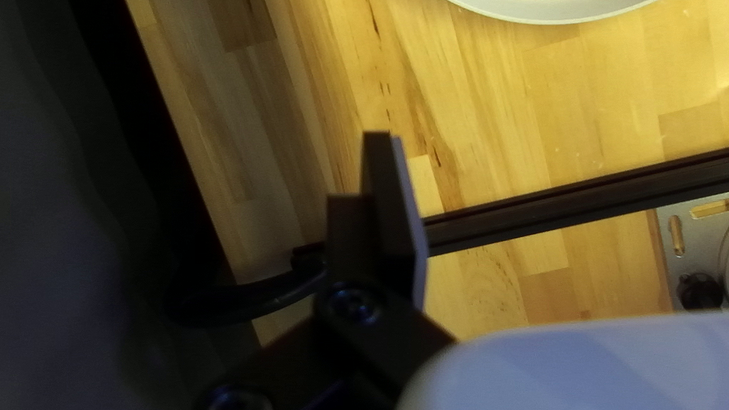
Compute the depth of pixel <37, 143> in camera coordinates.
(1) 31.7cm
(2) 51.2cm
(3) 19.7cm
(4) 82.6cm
2
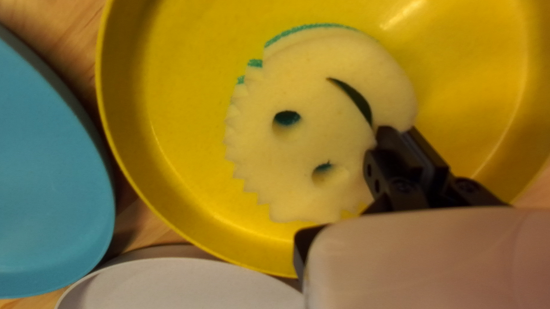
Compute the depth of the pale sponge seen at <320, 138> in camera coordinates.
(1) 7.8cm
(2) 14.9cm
2
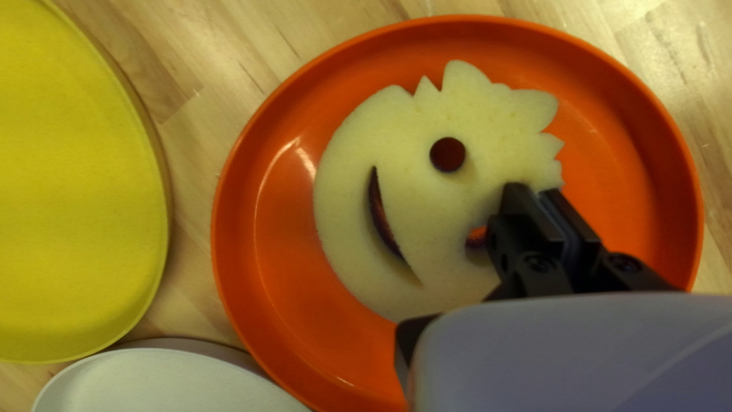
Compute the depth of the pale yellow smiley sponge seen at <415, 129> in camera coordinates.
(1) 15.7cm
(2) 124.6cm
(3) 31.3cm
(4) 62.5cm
1
